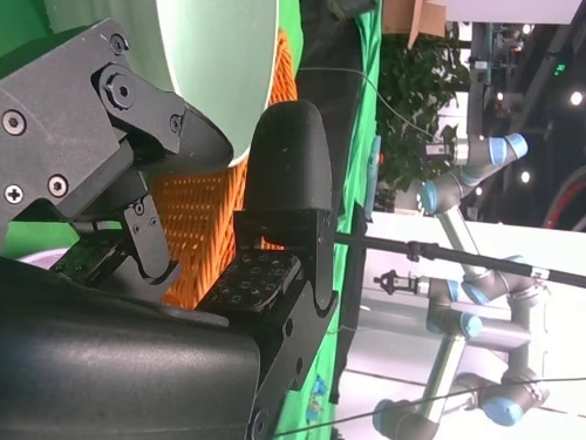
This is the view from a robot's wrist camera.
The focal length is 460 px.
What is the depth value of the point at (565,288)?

1.81 m

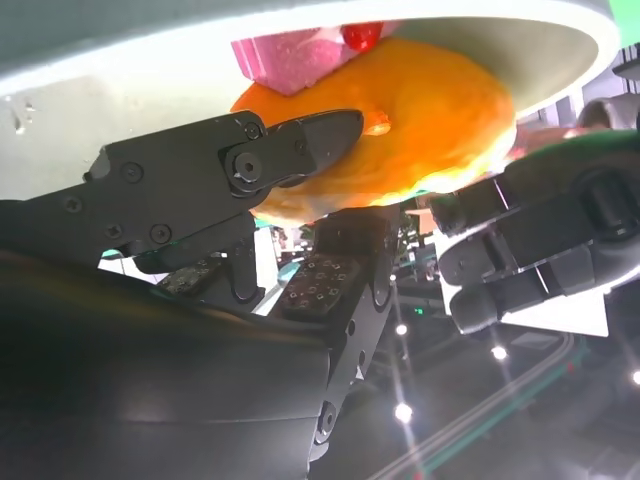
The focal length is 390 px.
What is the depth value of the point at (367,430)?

3.47 m

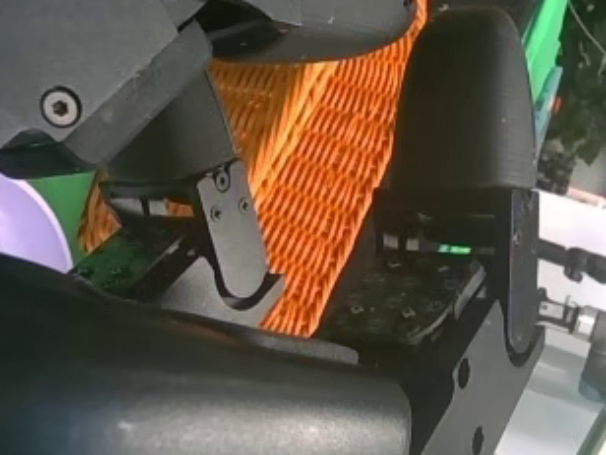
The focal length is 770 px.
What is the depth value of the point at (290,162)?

0.50 m

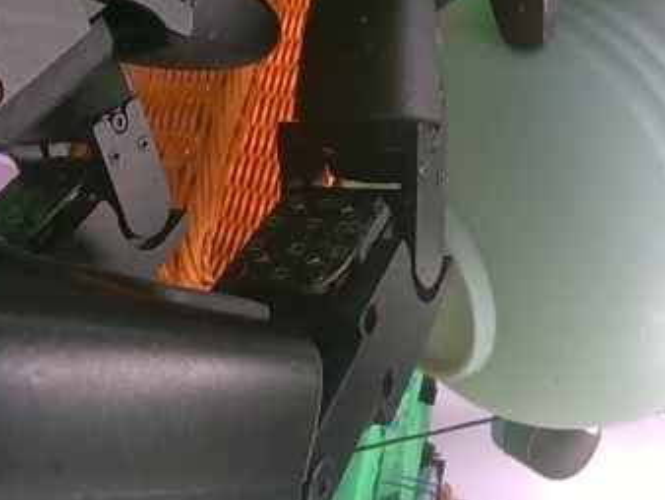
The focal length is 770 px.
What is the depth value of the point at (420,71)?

0.16 m

